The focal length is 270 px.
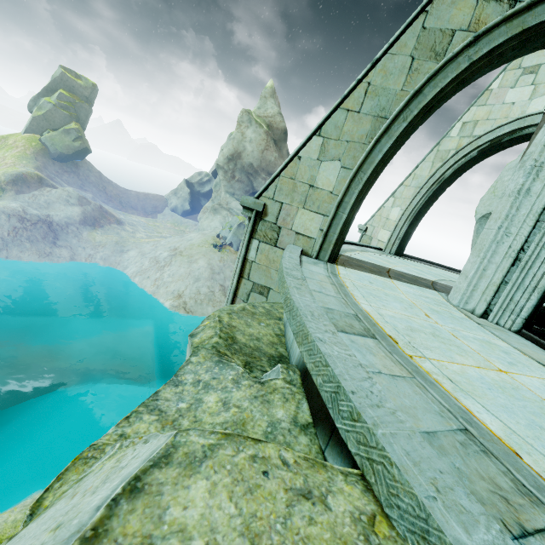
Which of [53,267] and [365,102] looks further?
[53,267]

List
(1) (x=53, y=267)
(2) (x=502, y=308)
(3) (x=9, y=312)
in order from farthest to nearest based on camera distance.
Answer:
(1) (x=53, y=267) > (3) (x=9, y=312) > (2) (x=502, y=308)

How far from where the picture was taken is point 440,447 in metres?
1.33

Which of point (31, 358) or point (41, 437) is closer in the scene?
point (41, 437)

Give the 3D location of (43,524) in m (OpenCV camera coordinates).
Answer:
(-0.82, 0.90, 0.98)

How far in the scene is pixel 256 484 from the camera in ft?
3.45

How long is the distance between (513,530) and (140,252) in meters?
42.7

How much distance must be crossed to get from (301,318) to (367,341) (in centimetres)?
62

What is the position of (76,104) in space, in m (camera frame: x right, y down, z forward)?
(-38.45, -32.94, 53.38)

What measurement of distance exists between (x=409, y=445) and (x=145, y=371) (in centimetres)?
3030

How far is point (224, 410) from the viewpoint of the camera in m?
2.02

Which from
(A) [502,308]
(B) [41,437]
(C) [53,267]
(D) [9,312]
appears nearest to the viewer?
(A) [502,308]

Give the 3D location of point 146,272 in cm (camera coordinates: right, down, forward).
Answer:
(-1635, 6, 3547)

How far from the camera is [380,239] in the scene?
407 inches

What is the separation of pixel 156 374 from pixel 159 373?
0.31 m

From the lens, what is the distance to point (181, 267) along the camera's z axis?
35188mm

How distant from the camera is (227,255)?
38031 mm

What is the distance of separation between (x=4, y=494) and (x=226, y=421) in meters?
18.9

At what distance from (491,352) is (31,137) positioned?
70.2 m

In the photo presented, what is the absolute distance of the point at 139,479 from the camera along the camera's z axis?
0.99 meters

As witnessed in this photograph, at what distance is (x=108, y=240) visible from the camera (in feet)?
130

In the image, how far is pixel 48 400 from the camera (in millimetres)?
18859

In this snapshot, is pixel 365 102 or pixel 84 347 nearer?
pixel 365 102
